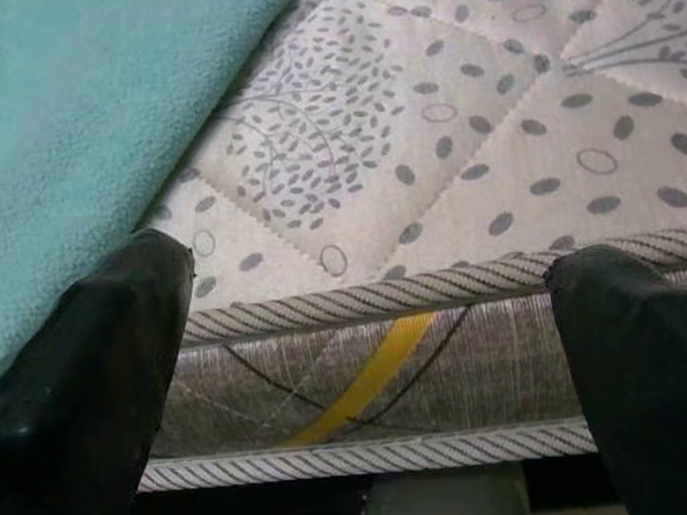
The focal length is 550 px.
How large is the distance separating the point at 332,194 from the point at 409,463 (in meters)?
0.101

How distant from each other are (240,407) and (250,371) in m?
0.019

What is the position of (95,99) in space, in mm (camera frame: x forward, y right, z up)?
(219, -104, 66)

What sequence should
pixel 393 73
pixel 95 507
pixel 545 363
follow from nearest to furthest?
pixel 95 507 < pixel 545 363 < pixel 393 73

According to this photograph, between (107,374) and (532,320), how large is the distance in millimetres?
124

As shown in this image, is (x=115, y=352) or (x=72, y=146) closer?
(x=115, y=352)

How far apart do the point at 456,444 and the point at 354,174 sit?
0.104 m

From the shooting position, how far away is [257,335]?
0.568ft

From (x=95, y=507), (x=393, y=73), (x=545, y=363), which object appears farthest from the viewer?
(x=393, y=73)

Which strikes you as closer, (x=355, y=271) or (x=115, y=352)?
(x=115, y=352)

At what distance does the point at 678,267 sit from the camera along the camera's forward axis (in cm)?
14.6

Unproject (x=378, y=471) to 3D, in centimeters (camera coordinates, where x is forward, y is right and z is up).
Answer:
(20.3, 1.3, -7.9)

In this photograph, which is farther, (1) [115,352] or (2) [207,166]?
(2) [207,166]

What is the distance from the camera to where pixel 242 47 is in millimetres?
214

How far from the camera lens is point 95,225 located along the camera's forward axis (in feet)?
0.627

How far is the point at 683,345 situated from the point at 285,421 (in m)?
0.144

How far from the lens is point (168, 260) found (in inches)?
3.57

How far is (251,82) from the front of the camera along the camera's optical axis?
21.6 centimetres

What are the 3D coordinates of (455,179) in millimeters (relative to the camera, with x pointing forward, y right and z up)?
(175, 36, 25)

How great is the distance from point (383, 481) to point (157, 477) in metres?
0.094

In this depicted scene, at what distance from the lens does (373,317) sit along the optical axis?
0.165 metres

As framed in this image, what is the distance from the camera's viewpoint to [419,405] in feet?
0.588

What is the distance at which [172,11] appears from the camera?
0.232 m
